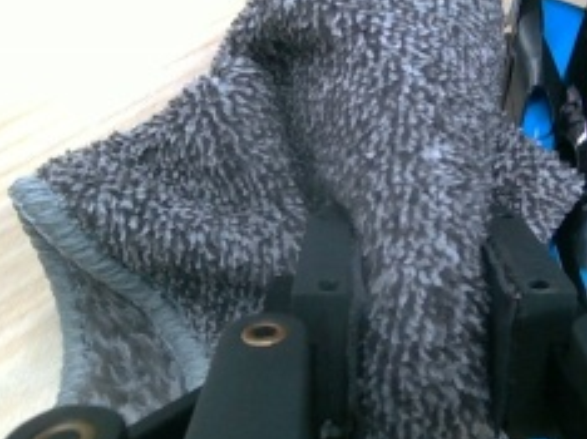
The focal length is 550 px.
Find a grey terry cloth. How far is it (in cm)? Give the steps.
Pixel: (337, 111)
Edges: (18, 211), (565, 211)
Apparent size = 565 - 18 = 547 px
Real size ≈ 9.9 cm
Depth = focal length × real size / apparent size = 550 × 9.9 / 547 = 10.0 cm
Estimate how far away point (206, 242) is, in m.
0.098
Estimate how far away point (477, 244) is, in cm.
8.3
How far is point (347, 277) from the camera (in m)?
0.076
